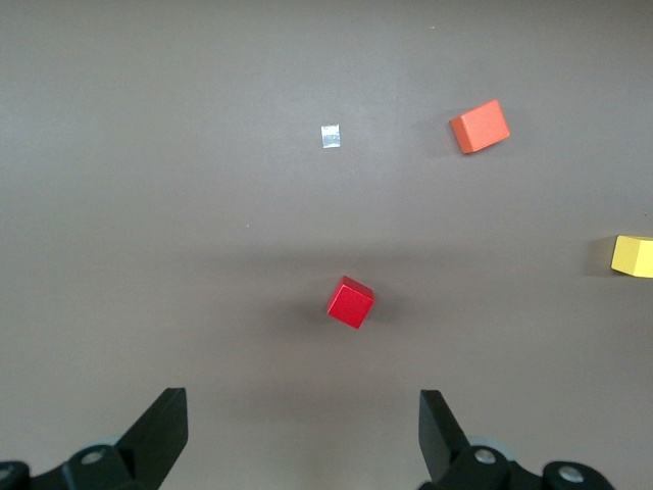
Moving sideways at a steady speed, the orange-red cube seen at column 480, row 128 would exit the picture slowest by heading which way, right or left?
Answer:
Left
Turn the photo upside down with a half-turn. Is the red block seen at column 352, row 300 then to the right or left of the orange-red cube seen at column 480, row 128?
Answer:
Right
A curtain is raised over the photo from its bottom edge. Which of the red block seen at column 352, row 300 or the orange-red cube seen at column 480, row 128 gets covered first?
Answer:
The red block
